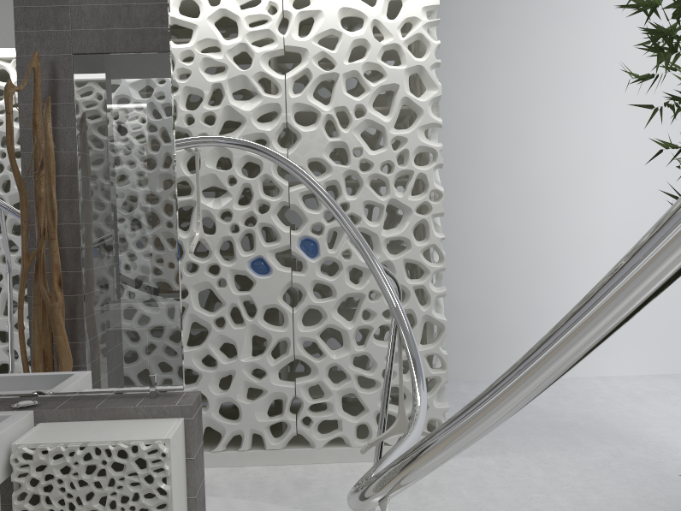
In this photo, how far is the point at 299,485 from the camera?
457 centimetres

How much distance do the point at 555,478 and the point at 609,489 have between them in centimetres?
32

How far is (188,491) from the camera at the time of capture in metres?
2.54

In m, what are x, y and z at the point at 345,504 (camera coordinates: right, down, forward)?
(0.03, 1.39, 4.25)

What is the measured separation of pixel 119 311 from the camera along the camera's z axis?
2.63 meters

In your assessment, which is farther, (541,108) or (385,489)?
(541,108)

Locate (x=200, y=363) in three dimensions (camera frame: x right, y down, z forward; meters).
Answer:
(-0.91, 0.70, 4.94)

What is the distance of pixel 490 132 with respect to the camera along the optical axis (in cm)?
715

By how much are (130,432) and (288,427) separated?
269 centimetres

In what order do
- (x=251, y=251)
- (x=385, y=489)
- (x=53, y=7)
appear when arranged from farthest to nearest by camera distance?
(x=251, y=251) > (x=53, y=7) > (x=385, y=489)

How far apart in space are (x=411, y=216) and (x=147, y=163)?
2.55m

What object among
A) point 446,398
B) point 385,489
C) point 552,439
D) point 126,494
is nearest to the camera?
point 385,489

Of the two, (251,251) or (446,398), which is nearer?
(251,251)

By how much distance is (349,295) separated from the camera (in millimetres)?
4942

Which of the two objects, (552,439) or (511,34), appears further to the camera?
(511,34)

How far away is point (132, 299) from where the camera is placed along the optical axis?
2630mm

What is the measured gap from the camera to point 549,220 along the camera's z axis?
284 inches

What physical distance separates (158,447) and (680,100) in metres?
2.43

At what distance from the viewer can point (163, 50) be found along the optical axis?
8.50 ft

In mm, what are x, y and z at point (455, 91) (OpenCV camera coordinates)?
(1079, -1542, 7118)

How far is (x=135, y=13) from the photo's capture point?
2.58 m

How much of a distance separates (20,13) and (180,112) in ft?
7.39

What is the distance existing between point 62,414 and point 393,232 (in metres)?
2.80
